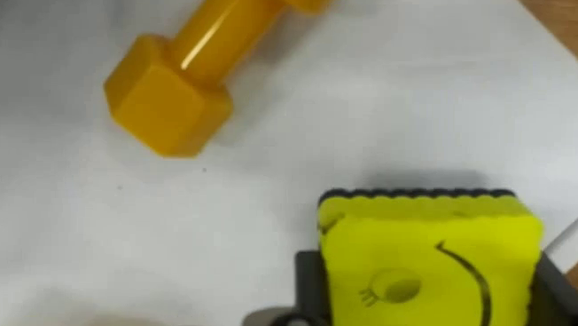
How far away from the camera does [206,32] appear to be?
0.150m

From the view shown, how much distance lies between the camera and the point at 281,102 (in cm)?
17.5

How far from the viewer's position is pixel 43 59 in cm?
17.3

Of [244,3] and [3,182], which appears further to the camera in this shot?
[3,182]

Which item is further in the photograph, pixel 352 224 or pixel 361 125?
pixel 361 125

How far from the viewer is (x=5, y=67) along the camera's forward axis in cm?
17.4

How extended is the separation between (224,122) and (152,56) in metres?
0.025

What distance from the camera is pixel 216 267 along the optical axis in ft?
0.631

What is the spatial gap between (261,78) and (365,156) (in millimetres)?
35

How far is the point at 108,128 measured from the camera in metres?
0.179

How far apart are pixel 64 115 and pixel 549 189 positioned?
0.445 ft

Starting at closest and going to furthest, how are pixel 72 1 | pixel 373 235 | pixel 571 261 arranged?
pixel 373 235
pixel 72 1
pixel 571 261

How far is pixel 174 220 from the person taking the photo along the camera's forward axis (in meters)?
0.188

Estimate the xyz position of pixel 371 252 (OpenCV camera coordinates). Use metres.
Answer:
(0.019, 0.020, 0.146)

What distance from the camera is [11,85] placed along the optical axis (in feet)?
0.575

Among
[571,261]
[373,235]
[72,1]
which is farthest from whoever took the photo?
[571,261]

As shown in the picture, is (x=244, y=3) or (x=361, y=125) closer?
(x=244, y=3)

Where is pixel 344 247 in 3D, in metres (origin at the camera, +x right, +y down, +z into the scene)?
(0.013, 0.019, 0.147)

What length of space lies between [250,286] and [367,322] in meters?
0.052

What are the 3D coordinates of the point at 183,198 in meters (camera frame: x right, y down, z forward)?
(-0.030, 0.010, 0.185)

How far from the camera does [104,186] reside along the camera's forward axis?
184 millimetres

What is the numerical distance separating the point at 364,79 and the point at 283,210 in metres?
0.043
